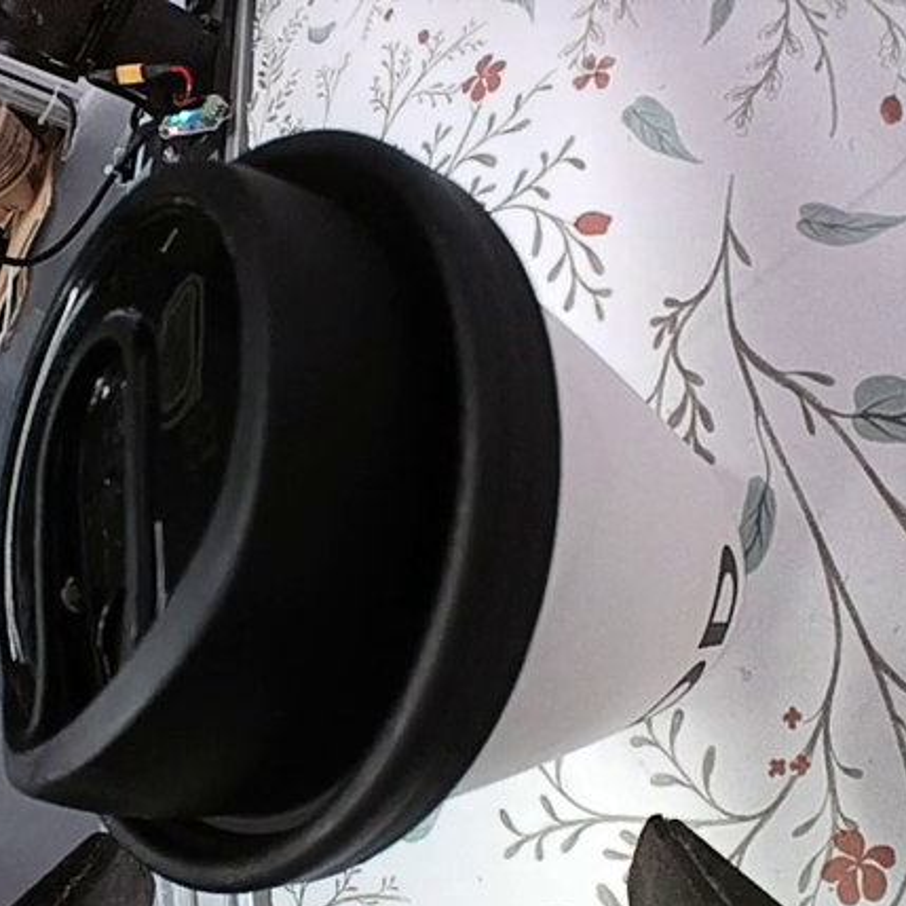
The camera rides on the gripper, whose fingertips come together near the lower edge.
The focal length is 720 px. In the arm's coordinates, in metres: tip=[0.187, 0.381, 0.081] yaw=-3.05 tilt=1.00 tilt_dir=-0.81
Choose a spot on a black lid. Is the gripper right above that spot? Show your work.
Black lid: at (275, 529)
Going straight down, the gripper lands at: (619, 799)
Error right in the image ≈ 0.035 m (measured parallel to the ground, though from here the point appears left of the landing spot)
Error up in the image ≈ 0.036 m
Image right, in the arm's axes = (cos(yaw), sin(yaw)) = (cos(-3.05), sin(-3.05)) = (-0.996, -0.091)
Image up, in the arm's axes = (-sin(yaw), cos(yaw)) = (0.091, -0.996)
Move = error right × image right + error up × image up = 0.035 × (-0.996, -0.091) + 0.036 × (0.091, -0.996) = (-0.032, -0.039) m
Goal = tip + move = (0.187, 0.381) + (-0.032, -0.039) = (0.155, 0.342) m
Distance to move = √((-0.032)² + (-0.039)²) = 0.050 m
Lined up (within 0.02 m)? 0.050 ≥ 0.02, so no
